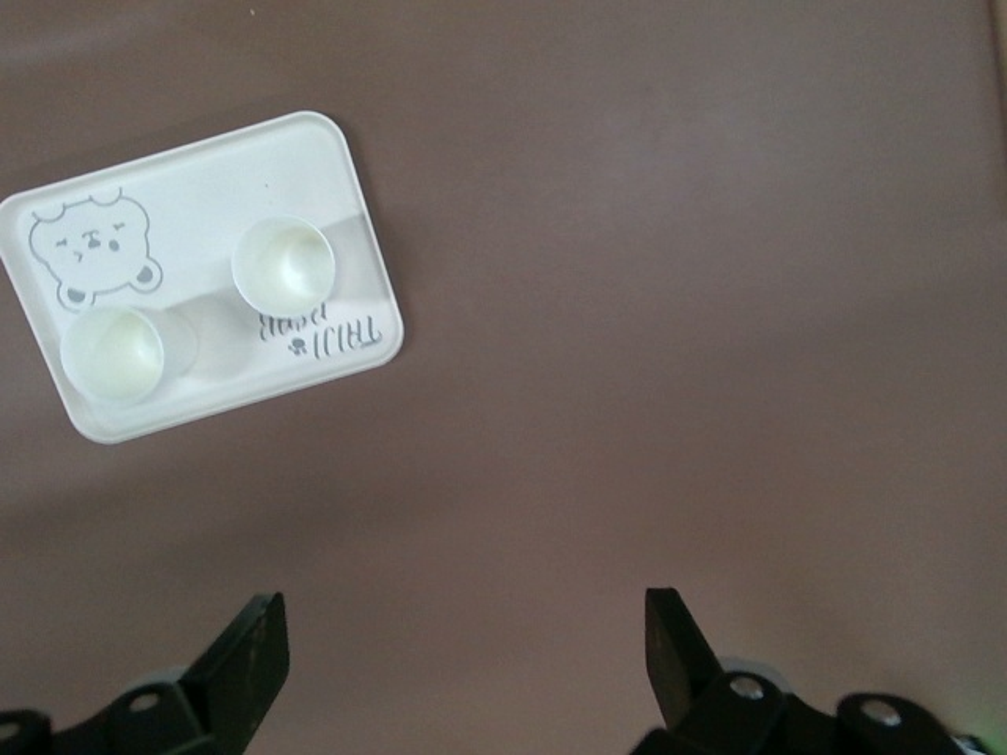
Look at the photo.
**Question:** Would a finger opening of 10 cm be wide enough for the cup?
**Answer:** Yes.

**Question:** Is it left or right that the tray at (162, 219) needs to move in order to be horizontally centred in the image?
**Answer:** Right.

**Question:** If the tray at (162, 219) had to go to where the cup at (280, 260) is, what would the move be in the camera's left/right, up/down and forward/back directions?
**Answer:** Right: 10.2 cm, then down: 3.5 cm, then forward: 0.1 cm.

